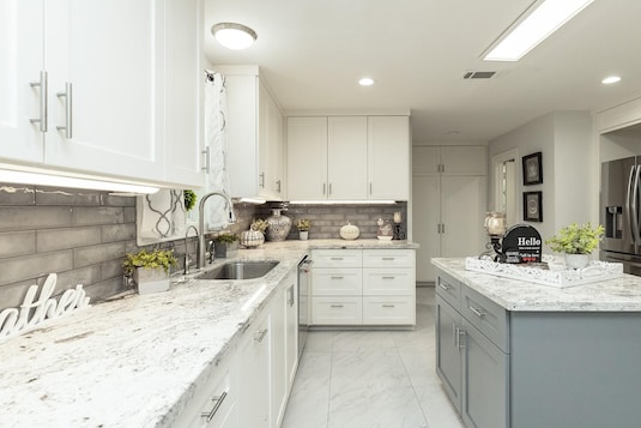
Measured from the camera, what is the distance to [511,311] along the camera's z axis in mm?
1456

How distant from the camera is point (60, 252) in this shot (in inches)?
50.3

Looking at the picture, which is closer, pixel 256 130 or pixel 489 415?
pixel 489 415

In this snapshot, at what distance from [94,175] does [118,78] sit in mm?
295

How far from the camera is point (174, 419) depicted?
691 millimetres

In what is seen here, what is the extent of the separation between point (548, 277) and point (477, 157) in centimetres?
481

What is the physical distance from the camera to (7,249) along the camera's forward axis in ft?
3.54

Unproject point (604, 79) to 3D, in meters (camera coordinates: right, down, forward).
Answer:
(2.48, -1.17, 3.07)

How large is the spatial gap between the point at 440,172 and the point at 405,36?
4022 millimetres

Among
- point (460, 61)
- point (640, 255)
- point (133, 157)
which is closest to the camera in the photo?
point (133, 157)

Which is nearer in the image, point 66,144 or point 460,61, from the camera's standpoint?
point 66,144

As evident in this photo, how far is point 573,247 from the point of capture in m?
1.80

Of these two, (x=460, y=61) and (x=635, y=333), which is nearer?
(x=635, y=333)

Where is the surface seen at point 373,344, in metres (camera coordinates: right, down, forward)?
(0.50, 1.23, 3.44)

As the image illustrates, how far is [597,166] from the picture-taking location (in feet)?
13.0

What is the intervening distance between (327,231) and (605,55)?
3098mm

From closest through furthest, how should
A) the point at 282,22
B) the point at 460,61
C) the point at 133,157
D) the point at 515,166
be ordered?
the point at 133,157 < the point at 282,22 < the point at 460,61 < the point at 515,166

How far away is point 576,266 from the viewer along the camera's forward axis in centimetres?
180

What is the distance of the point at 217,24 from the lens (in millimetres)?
2236

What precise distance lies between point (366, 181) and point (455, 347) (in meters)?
2.32

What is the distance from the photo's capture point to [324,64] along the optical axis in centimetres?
280

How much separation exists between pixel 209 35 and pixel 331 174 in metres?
2.06

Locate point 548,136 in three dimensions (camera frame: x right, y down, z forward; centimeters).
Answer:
(269, -92, 419)
